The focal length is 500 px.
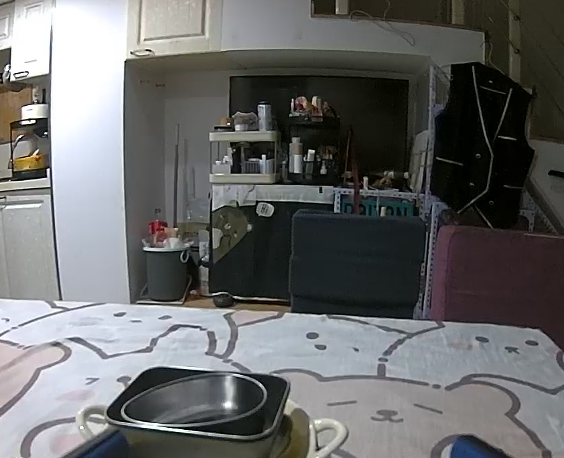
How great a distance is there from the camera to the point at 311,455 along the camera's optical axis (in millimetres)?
357

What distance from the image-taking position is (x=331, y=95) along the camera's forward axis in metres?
2.576

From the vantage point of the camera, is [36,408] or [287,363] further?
[287,363]

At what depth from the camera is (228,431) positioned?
0.338m

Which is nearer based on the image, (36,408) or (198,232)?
(36,408)

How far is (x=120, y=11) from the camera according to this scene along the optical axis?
222.4cm

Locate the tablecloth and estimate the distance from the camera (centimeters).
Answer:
[459, 404], 54.6 centimeters

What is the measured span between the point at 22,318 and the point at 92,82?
5.936 ft

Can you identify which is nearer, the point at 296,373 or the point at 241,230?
the point at 296,373

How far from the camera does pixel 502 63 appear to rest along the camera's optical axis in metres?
2.087

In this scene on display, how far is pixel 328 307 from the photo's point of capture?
4.827 feet

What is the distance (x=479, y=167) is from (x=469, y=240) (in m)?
0.357

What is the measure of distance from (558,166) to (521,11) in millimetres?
768

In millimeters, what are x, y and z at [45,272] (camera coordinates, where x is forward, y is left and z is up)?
(2581, 1332, -203)

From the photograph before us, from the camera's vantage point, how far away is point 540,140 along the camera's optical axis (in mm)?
2061

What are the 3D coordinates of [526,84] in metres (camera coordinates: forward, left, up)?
(2.063, -1.112, 0.719)

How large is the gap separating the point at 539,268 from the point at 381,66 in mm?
1207

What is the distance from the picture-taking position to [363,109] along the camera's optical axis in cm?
257.4
